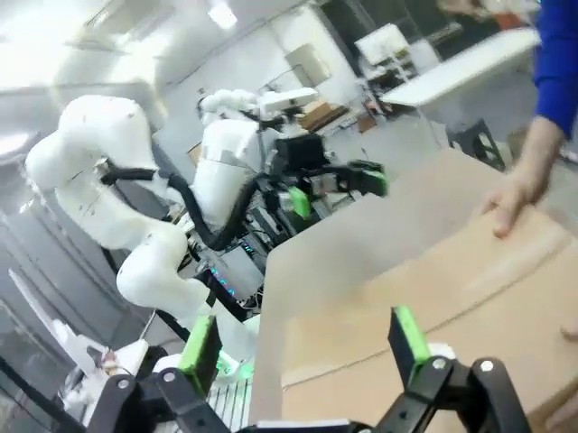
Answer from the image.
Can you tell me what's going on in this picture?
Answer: In a tilted, slightly blurry view of a lab or workshop, a person's hand rests on a flat tan cardboard-like piece on a table, with white robot arms nearby and a black gripper with green-tipped fingers in the foreground.
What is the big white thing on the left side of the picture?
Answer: It is a white robot arm with rounded joints.
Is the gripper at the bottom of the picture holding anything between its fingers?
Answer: Nothing, its fingers are open.
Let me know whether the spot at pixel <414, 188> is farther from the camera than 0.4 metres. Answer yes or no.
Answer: yes
